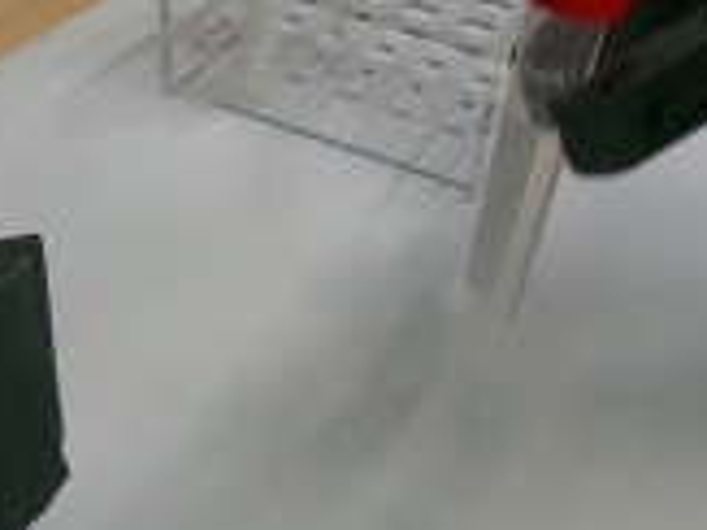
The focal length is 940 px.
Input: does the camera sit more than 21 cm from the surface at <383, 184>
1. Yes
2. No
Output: 1
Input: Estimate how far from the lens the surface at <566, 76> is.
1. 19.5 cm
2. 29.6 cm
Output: 1
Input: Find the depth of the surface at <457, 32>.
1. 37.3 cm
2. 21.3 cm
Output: 1
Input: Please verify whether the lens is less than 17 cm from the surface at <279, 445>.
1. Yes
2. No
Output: 2
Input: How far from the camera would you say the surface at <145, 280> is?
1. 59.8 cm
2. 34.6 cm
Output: 2
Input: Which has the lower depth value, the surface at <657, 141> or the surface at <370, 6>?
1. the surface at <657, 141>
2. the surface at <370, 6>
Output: 1
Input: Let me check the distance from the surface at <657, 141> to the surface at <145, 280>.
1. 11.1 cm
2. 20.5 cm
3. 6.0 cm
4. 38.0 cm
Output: 2
